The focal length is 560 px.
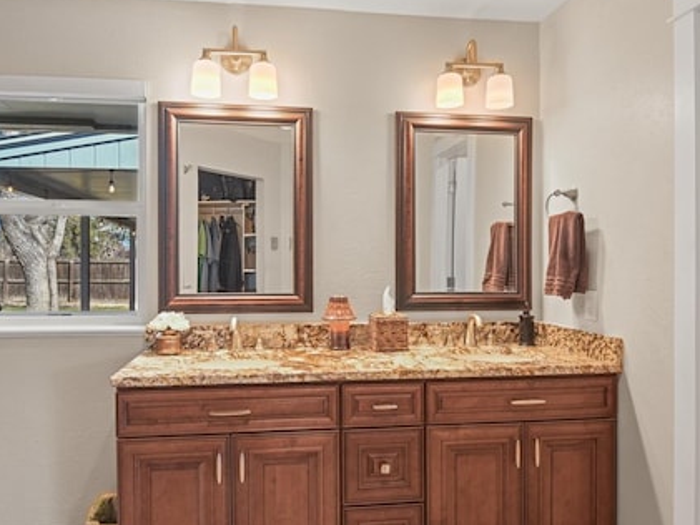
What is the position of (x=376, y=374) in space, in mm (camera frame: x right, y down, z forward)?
(98, 413, 2072)

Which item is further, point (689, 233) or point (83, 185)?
point (83, 185)

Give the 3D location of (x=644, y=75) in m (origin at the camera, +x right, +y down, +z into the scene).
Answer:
(1.08, -0.69, 2.04)

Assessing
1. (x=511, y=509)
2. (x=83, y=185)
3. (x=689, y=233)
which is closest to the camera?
(x=689, y=233)

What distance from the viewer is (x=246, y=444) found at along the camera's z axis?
6.61ft

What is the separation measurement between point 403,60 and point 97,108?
4.80 feet

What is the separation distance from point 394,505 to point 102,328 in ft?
4.83

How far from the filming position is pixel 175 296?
2533 millimetres

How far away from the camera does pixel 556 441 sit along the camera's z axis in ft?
7.16

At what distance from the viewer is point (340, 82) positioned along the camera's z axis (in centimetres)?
264

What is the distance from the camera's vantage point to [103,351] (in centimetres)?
250

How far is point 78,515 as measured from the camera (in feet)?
8.20

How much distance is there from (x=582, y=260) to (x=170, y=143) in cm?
189

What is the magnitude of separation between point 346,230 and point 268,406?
968 mm

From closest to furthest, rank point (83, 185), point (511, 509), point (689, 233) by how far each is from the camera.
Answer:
point (689, 233)
point (511, 509)
point (83, 185)

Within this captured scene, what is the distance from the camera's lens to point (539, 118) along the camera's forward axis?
2771 millimetres

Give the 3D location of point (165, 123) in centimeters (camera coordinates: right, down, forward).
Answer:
(-84, -63, 251)

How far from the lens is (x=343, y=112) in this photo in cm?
264

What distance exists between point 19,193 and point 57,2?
878mm

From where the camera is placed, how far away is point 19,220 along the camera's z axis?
2.55 m

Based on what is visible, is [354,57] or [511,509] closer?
[511,509]

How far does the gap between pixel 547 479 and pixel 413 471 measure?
1.76ft

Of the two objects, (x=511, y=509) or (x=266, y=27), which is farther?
(x=266, y=27)
